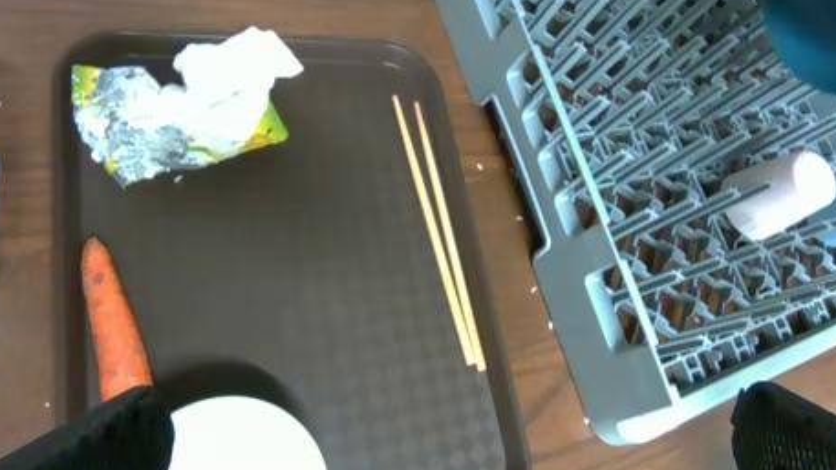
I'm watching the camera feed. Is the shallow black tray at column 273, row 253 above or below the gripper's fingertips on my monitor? above
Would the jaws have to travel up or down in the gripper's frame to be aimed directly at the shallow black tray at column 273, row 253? down
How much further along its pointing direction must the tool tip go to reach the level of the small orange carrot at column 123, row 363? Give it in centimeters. 20.8cm
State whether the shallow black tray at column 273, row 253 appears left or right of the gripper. left
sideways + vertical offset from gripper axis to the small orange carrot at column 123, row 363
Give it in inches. left by 7.9in; down by 6.7in
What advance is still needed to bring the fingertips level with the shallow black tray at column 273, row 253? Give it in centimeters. 31.0cm
